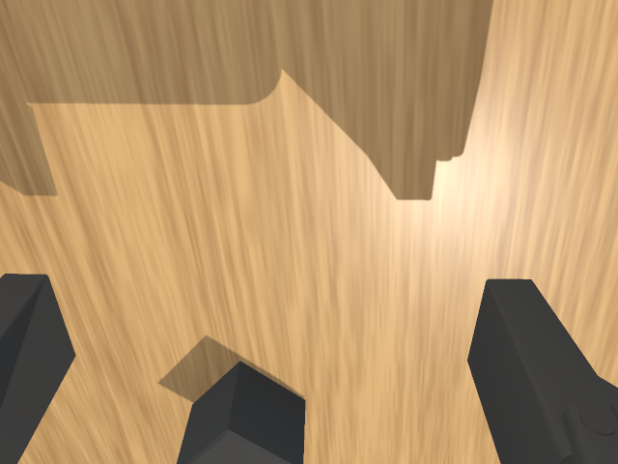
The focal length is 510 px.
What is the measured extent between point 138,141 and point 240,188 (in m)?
0.029

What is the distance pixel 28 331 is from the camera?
96 millimetres

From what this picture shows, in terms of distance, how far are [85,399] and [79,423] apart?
1.4 cm

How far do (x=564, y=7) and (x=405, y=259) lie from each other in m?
0.074

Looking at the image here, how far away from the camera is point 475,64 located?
122 millimetres

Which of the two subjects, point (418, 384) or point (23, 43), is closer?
point (23, 43)

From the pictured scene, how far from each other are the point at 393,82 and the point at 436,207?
1.46 inches

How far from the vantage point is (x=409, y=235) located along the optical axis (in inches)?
5.76

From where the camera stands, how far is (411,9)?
0.116 meters

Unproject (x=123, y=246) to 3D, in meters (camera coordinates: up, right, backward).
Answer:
(-0.004, -0.054, -0.150)

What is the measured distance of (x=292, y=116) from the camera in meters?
0.129

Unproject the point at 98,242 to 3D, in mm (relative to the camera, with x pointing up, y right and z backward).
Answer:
(-3, -61, -150)

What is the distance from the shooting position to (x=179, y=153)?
13.5 centimetres

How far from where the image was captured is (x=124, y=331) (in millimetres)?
167

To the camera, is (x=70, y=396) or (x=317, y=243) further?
(x=70, y=396)

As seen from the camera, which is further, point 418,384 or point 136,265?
point 418,384

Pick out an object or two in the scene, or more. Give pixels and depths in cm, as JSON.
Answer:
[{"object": "cube", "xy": [245, 422], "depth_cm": 15.5}]

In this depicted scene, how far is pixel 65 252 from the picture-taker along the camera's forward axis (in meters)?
0.152
